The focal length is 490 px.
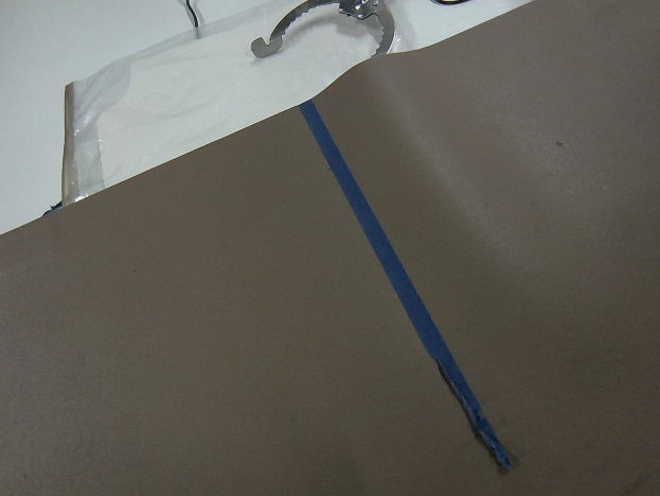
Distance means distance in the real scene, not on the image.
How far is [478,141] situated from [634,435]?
0.177 meters

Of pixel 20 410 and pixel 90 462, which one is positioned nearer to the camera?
pixel 90 462

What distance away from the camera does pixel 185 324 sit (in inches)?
11.15

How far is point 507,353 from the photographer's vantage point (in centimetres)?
23.9

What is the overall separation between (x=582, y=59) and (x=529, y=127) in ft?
0.215

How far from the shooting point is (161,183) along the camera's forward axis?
1.108ft

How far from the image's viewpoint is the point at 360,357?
25.3 cm

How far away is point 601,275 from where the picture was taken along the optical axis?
24.8 cm

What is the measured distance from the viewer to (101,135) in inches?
20.25

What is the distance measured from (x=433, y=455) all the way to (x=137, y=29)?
0.599 m

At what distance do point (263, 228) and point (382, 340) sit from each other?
4.06 inches

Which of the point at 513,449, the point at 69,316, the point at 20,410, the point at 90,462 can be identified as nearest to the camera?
the point at 513,449

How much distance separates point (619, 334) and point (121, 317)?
0.882ft

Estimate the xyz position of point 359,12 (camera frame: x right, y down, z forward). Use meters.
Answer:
(0.031, -0.245, 0.513)

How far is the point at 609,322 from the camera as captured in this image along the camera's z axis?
0.236m

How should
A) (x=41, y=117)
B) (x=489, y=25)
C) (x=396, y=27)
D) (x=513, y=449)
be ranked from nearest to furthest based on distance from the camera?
(x=513, y=449) → (x=489, y=25) → (x=396, y=27) → (x=41, y=117)

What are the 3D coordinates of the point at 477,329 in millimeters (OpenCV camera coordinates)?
(74, 41, 247)

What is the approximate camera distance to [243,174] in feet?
1.072

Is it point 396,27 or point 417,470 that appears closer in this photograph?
point 417,470

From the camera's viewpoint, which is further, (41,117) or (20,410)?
(41,117)

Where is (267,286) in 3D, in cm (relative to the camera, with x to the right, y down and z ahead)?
(-3.6, 2.2, 28.4)

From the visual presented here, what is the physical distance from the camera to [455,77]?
33.0cm

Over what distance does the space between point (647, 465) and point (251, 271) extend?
0.702ft
